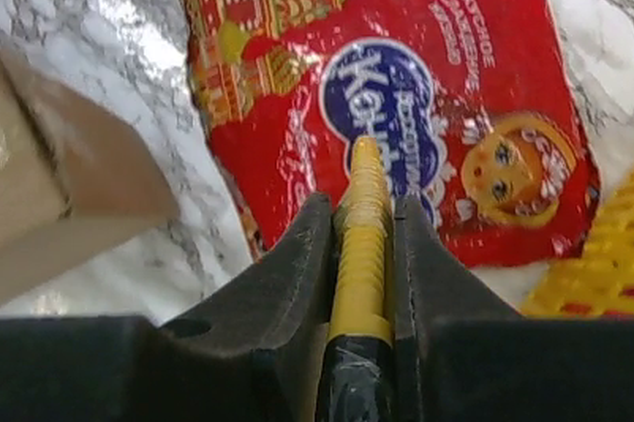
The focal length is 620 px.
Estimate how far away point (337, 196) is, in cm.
33.0
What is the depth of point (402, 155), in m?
0.34
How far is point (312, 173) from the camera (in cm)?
32.3
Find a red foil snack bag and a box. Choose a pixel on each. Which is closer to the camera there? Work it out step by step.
Red foil snack bag: pixel (313, 57), depth: about 32.2 cm
Box: pixel (15, 179), depth: about 17.6 cm
Comparison: 17.6 < 32.2
Closer to the camera: box
